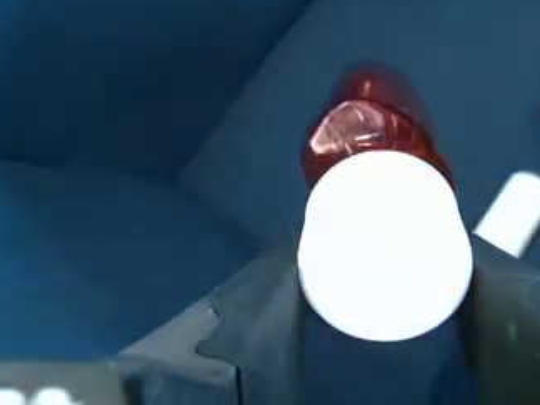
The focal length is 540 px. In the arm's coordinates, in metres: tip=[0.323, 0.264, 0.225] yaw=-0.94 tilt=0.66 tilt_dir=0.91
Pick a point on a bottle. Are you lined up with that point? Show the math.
Bottle: pixel (385, 250)
Spot straight below the gripper: (385, 258)
Gap right in the picture ≈ 0.003 m
Gap up in the picture ≈ -0.001 m
Picture right, in the arm's axes = (cos(yaw), sin(yaw)) = (cos(-0.94), sin(-0.94)) = (0.590, -0.808)
Picture up, in the arm's axes = (-sin(yaw), cos(yaw)) = (0.808, 0.590)
Move = gap right × picture right + gap up × picture up = 0.003 × (0.590, -0.808) + (-0.001) × (0.808, 0.590) = (0.001, -0.003) m
New position = tip + move = (0.323, 0.264) + (0.001, -0.003) = (0.324, 0.261) m
Distance to move = √(0.001² + (-0.003)²) = 0.003 m
Lined up (within 0.02 m)? 0.003 < 0.02, so yes
